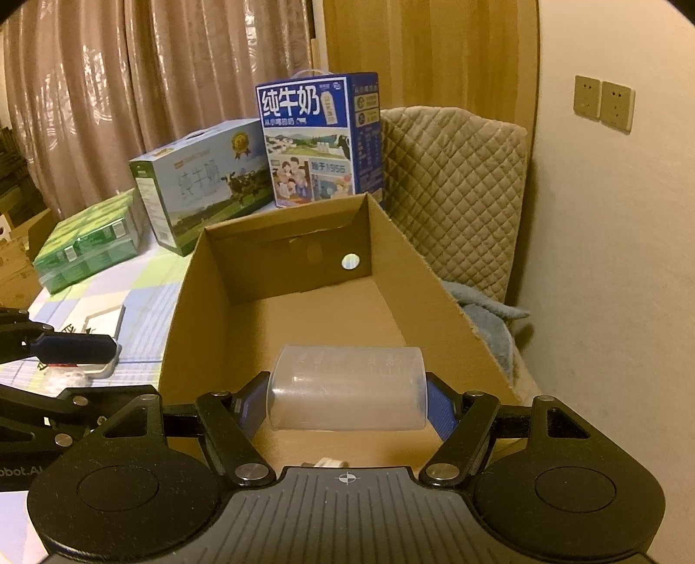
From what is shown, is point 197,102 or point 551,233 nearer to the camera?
point 551,233

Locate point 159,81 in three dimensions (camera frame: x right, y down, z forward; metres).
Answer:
(-0.863, -1.011, 1.063)

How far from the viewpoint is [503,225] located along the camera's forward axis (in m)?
0.71

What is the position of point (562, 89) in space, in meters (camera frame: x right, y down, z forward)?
(0.480, -0.470, 0.489)

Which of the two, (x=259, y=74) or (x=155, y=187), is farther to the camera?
(x=259, y=74)

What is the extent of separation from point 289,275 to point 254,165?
352 mm

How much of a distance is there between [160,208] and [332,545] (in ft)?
2.06

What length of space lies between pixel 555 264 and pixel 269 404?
0.79 meters

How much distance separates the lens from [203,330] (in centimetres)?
30.8

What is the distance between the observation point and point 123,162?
1.30m

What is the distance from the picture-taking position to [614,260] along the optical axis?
0.47m

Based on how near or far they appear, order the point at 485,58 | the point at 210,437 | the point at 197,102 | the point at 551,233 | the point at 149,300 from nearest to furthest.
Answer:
1. the point at 210,437
2. the point at 149,300
3. the point at 485,58
4. the point at 551,233
5. the point at 197,102

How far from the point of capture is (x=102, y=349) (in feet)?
0.52

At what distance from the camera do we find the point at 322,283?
1.507ft

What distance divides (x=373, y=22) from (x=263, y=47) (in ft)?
2.93

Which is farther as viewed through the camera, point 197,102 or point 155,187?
point 197,102

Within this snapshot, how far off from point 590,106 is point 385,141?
1.483 feet

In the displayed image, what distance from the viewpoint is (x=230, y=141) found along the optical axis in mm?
569

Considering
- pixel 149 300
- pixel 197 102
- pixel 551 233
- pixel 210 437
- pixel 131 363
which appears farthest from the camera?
pixel 197 102

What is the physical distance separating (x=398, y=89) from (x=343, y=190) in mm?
272

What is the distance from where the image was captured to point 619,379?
476 millimetres

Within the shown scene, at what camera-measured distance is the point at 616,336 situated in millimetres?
487

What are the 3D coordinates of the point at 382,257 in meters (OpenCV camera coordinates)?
(0.044, -0.052, 0.395)
